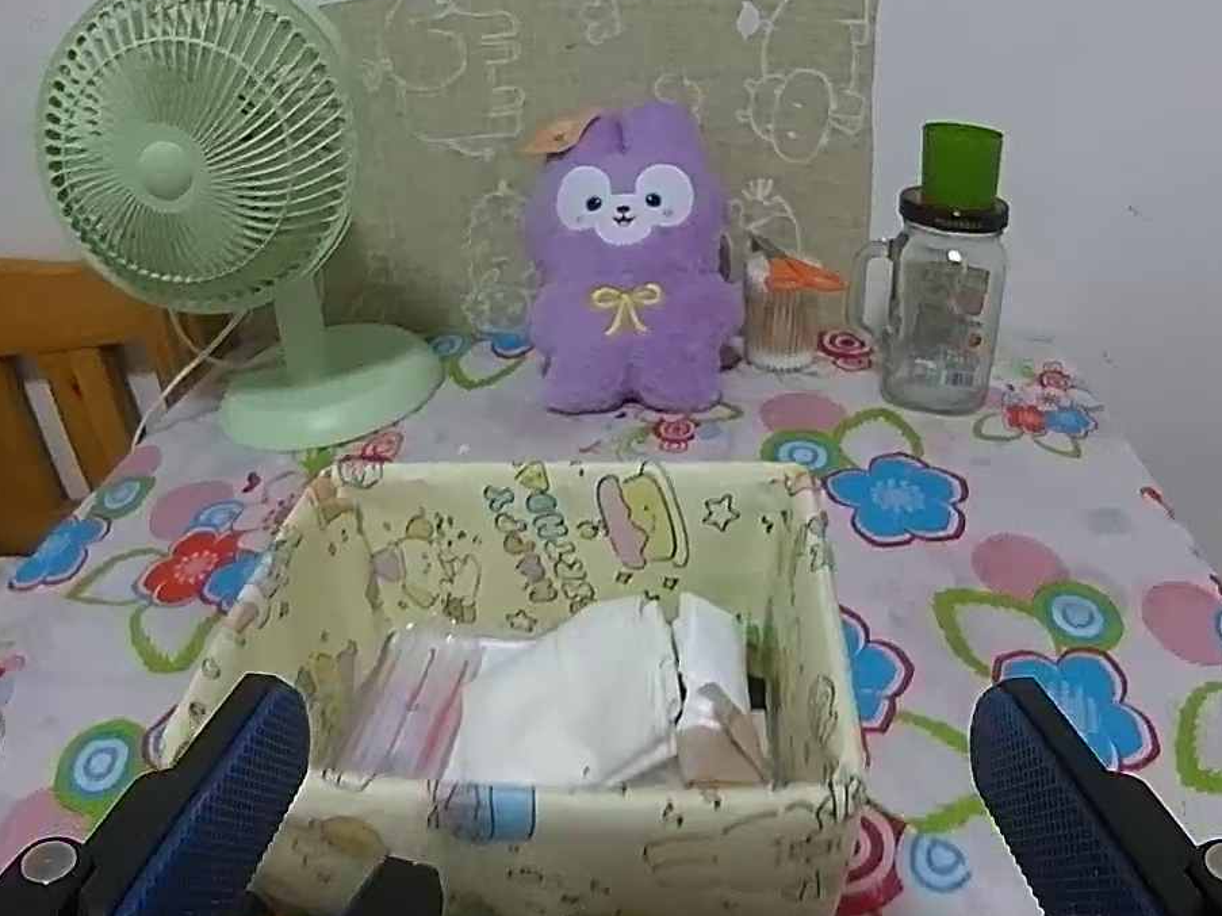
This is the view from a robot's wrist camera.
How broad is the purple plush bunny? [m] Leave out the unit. 0.121
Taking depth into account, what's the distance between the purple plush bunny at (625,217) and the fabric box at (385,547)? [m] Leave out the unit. 0.289
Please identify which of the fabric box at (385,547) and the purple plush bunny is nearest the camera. fabric box
